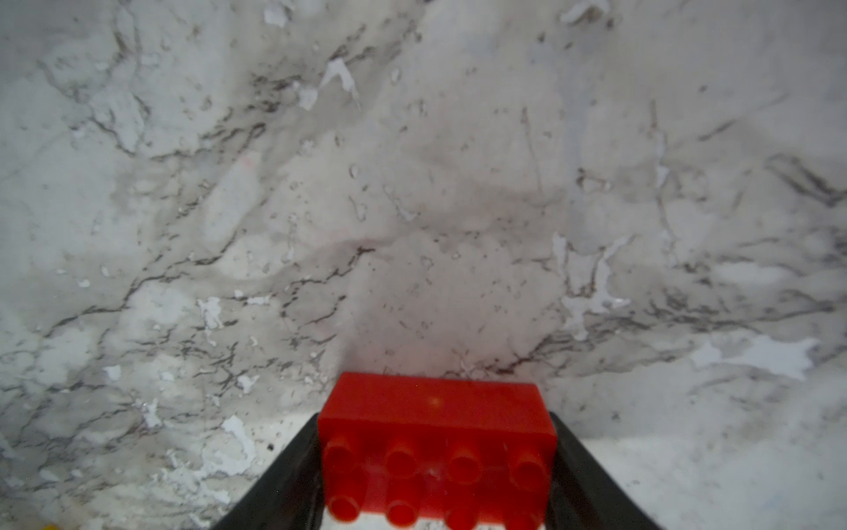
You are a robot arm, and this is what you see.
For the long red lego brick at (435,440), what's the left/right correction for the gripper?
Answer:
right 0.1 inches
